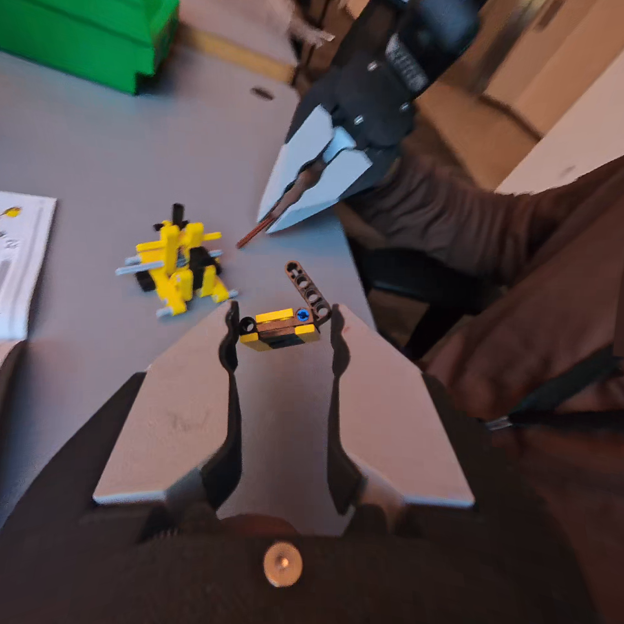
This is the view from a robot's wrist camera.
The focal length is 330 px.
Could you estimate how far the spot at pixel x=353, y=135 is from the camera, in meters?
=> Depth: 0.292 meters.
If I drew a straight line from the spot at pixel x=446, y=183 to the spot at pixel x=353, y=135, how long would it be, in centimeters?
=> It comes to 14.3 centimeters.
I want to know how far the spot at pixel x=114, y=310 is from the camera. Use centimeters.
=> Somewhere near 19.0 centimeters.
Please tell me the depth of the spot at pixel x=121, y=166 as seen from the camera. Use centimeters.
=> 27.6 centimeters or so.
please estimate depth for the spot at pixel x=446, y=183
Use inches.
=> The depth is 15.1 inches.
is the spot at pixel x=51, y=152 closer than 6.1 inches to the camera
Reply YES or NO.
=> NO
